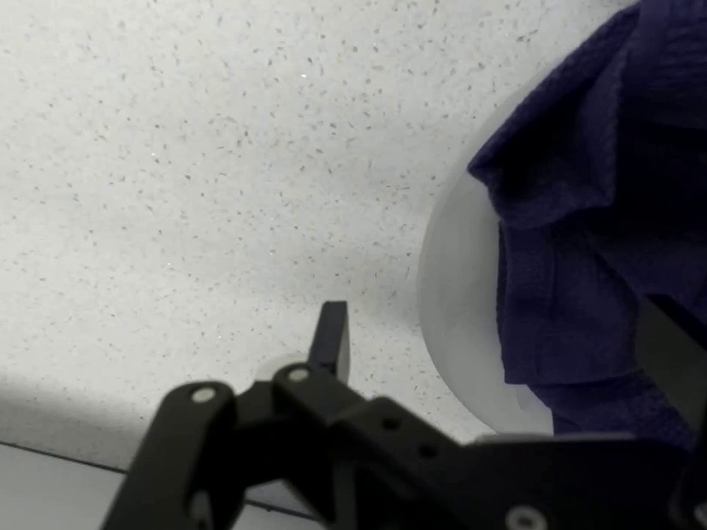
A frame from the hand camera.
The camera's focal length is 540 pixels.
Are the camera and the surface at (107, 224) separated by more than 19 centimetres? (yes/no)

Yes

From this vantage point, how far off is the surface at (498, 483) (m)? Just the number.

0.075

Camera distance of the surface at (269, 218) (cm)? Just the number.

31.1

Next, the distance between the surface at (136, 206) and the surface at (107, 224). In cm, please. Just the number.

2.5

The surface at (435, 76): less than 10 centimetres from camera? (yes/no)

No

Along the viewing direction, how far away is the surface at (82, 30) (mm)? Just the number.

276

